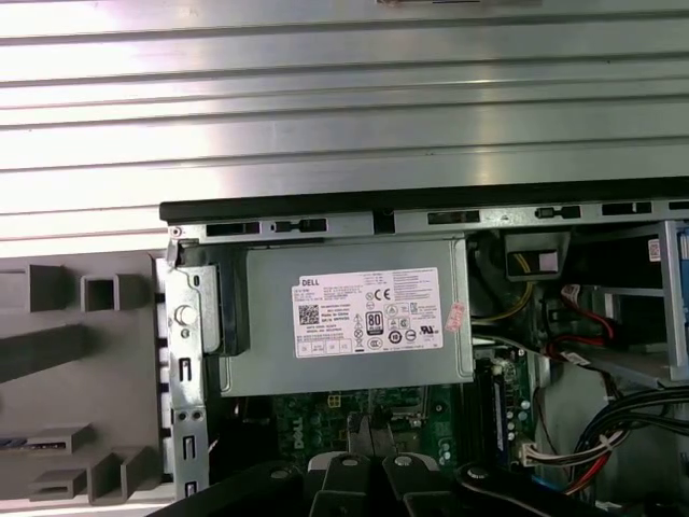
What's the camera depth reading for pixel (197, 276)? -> The depth of pixel (197, 276) is 21.1 cm.
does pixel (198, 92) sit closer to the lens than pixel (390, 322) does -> no
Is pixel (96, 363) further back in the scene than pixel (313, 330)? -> yes
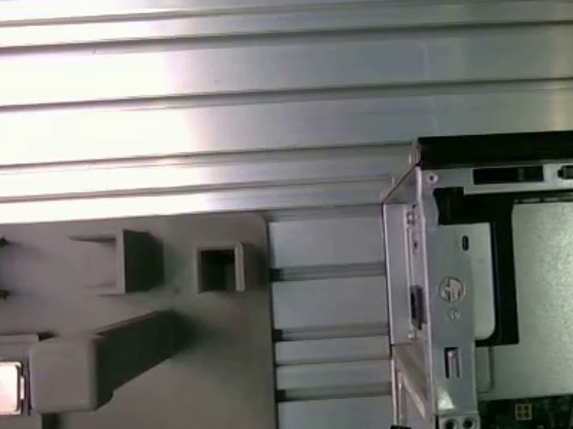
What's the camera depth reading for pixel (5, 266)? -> The depth of pixel (5, 266) is 39.2 cm.
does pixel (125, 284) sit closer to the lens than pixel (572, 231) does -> no
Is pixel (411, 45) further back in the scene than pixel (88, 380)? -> yes
